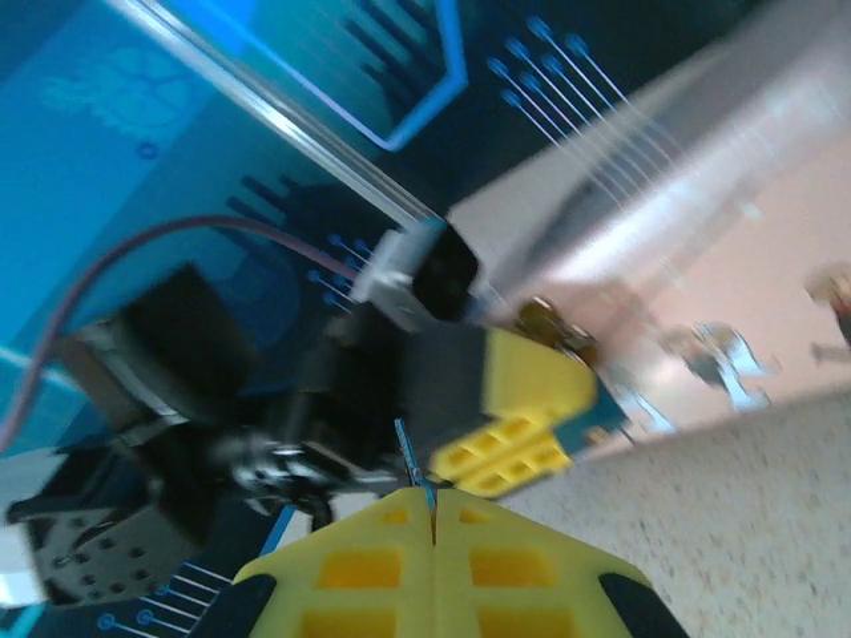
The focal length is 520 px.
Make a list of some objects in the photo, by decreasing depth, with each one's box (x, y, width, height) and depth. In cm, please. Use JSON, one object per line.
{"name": "brass metal part", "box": [515, 296, 83, 70], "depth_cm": 20.0}
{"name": "brass metal part", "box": [584, 427, 26, 20], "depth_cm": 17.4}
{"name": "teal block", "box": [554, 377, 74, 79], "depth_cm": 17.3}

